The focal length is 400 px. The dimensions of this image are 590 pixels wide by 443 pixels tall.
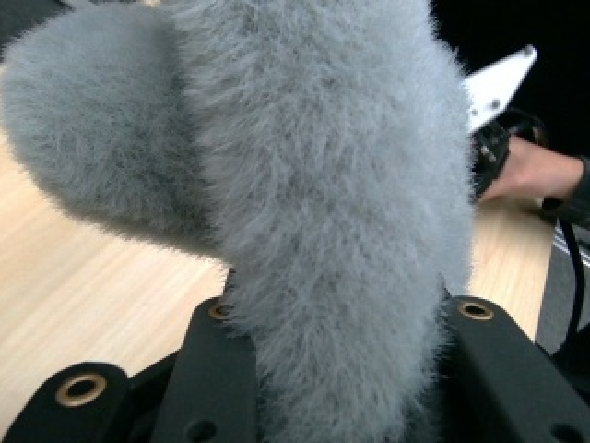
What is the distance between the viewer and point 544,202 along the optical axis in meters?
0.457

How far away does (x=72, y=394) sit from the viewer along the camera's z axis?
6.1 centimetres

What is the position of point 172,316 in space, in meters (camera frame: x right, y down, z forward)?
(-0.097, 0.075, 0.317)

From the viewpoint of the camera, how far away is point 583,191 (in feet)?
1.340

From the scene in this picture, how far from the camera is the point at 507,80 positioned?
0.336 metres

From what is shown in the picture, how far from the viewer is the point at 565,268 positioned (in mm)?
1283

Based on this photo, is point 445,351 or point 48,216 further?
point 48,216

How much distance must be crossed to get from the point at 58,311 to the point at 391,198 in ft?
1.015

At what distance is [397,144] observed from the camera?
6.8cm

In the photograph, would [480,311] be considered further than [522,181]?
No

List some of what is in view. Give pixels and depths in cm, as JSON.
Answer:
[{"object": "grey mittens", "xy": [306, 185], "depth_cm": 6.7}]

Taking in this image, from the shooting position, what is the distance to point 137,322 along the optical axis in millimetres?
308

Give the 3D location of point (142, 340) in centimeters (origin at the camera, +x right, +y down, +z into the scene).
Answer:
(-11.5, 9.0, 30.2)

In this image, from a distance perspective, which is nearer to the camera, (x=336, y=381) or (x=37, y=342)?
(x=336, y=381)

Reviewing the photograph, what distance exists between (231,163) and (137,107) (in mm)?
29

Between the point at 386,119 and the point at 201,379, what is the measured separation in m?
0.052

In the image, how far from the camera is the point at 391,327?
0.068 metres

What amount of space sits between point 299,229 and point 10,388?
297 mm
